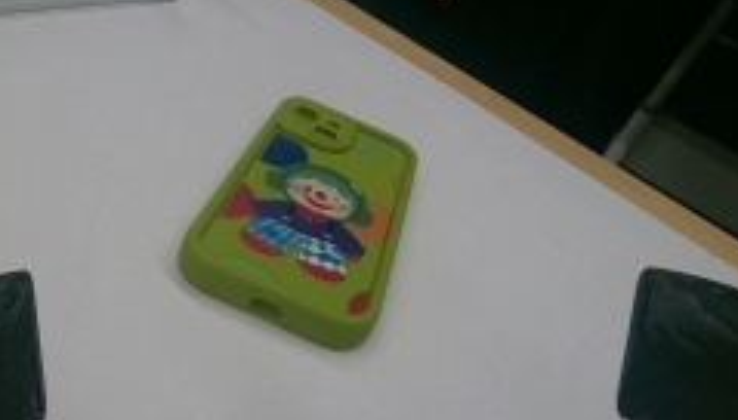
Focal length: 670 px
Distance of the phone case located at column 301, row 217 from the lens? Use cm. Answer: 26.7 cm
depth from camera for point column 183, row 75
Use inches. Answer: 13.6 in
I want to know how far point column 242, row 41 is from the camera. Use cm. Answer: 40.9 cm
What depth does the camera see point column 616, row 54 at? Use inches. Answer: 65.6 in
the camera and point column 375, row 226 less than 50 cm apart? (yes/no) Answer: Yes
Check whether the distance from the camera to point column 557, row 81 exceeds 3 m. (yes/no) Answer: No
